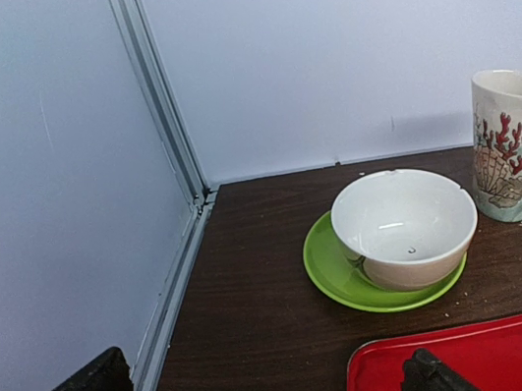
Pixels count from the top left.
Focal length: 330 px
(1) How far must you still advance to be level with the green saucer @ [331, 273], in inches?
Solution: 6.7 inches
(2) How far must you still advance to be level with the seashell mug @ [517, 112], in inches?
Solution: 6.4 inches
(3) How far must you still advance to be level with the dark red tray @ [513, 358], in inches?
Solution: 2.0 inches
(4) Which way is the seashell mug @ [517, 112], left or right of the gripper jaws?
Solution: right
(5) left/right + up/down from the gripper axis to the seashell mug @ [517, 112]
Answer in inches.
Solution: 8.3 inches right, 2.6 inches up
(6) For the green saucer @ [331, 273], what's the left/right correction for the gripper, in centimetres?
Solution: 5.8 centimetres right
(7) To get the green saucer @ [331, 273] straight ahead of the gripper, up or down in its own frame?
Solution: down
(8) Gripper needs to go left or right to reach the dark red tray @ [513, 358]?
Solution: right
